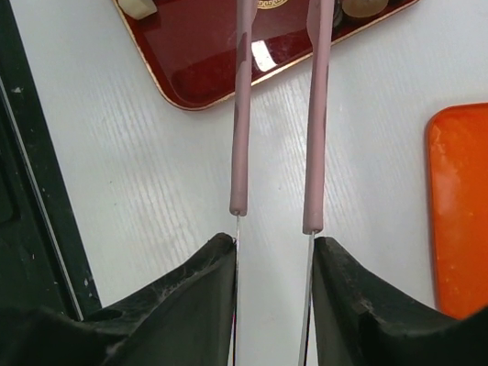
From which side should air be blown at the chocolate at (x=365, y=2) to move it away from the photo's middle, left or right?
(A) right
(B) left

(B)

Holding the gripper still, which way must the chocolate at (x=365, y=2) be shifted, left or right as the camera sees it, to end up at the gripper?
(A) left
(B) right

(A)

